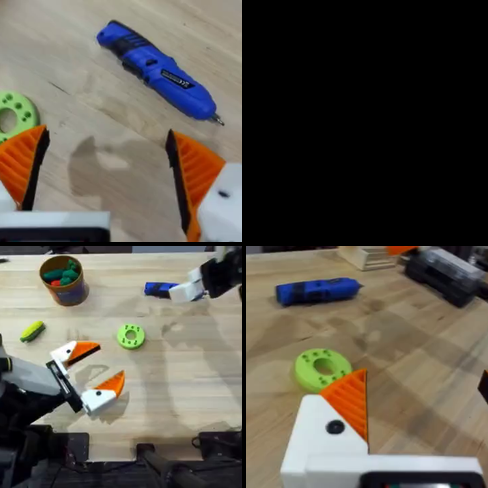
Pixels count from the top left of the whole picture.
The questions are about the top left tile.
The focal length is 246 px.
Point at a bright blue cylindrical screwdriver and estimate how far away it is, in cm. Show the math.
Position in the image: (159, 67)
Opposite edges: (103, 28), (221, 119)
Size in the image = √((221 - 103)² + (119 - 28)²) = 149 px
Actual size ≈ 22.8 cm
Distance = focal length · actual size / size in the image = 246 · 22.8 / 149 = 37.6 cm
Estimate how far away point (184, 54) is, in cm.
39.5
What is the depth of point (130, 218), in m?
0.37
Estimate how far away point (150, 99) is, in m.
0.39
